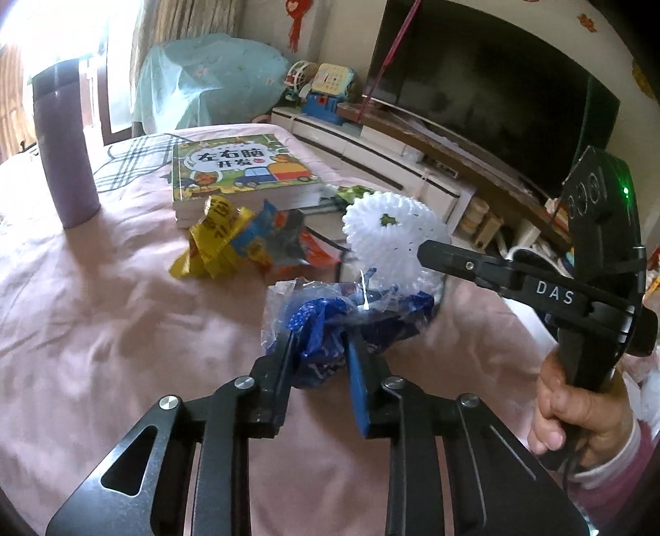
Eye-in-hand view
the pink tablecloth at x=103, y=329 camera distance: 134 mm
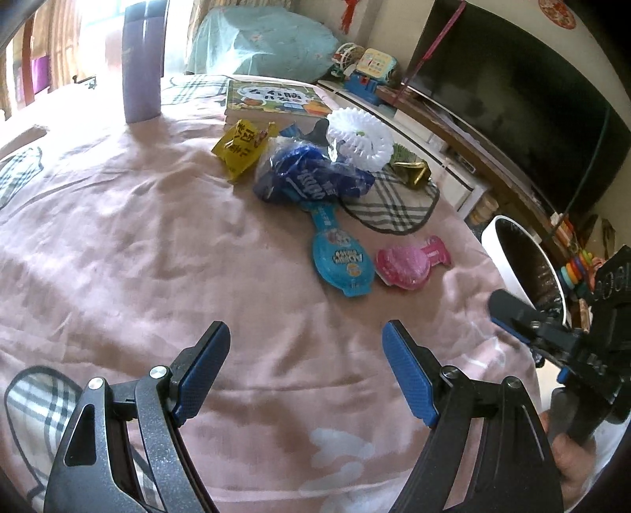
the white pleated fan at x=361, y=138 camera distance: 225 mm
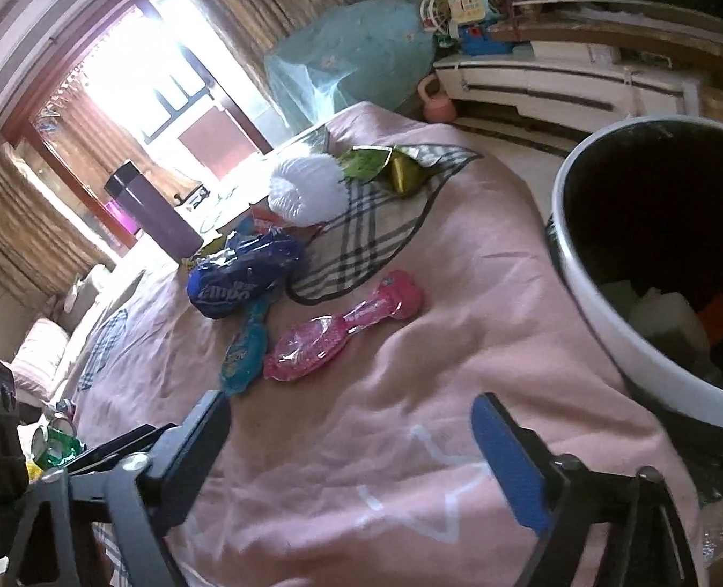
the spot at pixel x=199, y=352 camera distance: 279 mm
